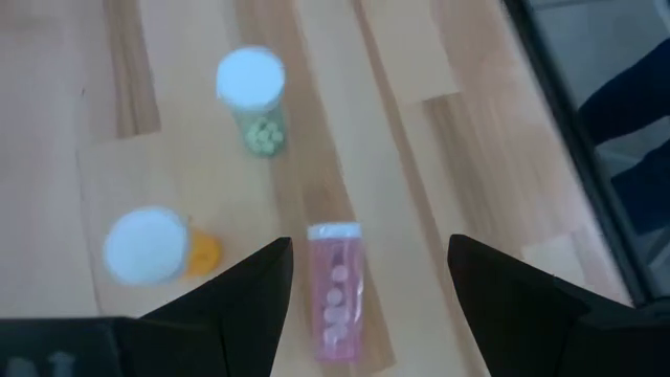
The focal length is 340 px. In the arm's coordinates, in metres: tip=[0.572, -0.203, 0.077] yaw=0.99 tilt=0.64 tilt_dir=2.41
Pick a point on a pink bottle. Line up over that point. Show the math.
Pink bottle: at (336, 242)
Spot straight below the gripper: (343, 266)
Offset right in the picture ≈ -0.006 m
Offset up in the picture ≈ 0.011 m
Picture right, in the arm's axes = (cos(yaw), sin(yaw)) = (cos(0.99), sin(0.99)) = (0.549, 0.836)
Picture up, in the arm's axes = (-sin(yaw), cos(yaw)) = (-0.836, 0.549)
Move = offset right × picture right + offset up × picture up = -0.006 × (0.549, 0.836) + 0.011 × (-0.836, 0.549) = (-0.012, 0.001) m
Target = tip + move = (0.572, -0.203) + (-0.012, 0.001) = (0.560, -0.202) m
Distance to move = √((-0.012)² + 0.001²) = 0.012 m
Lined up already (within 0.02 m)? 0.012 < 0.02, so yes
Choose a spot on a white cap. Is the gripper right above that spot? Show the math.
White cap: at (148, 244)
Spot straight below the gripper: (343, 266)
Offset right in the picture ≈ -0.074 m
Offset up in the picture ≈ 0.003 m
Picture right, in the arm's axes = (cos(yaw), sin(yaw)) = (cos(0.99), sin(0.99)) = (0.549, 0.836)
Picture up, in the arm's axes = (-sin(yaw), cos(yaw)) = (-0.836, 0.549)
Move = offset right × picture right + offset up × picture up = -0.074 × (0.549, 0.836) + 0.003 × (-0.836, 0.549) = (-0.043, -0.060) m
Target = tip + move = (0.572, -0.203) + (-0.043, -0.060) = (0.529, -0.263) m
Distance to move = √((-0.043)² + (-0.060)²) = 0.074 m
Lined up (within 0.02 m)? 0.074 ≥ 0.02, so no
